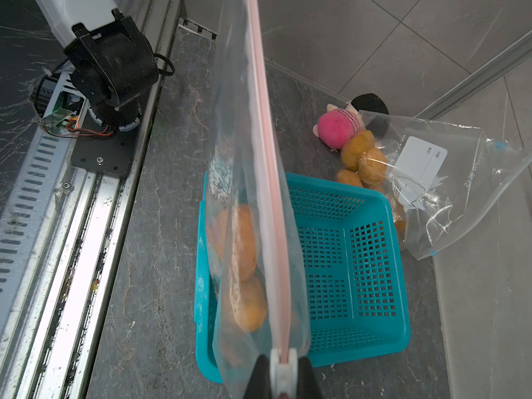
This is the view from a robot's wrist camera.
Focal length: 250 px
[INFO] width of the pink plush at (339, 125): 96 mm
[INFO] less depth (the pink plush at (339, 125) vs the bag at (444, 175)): the bag
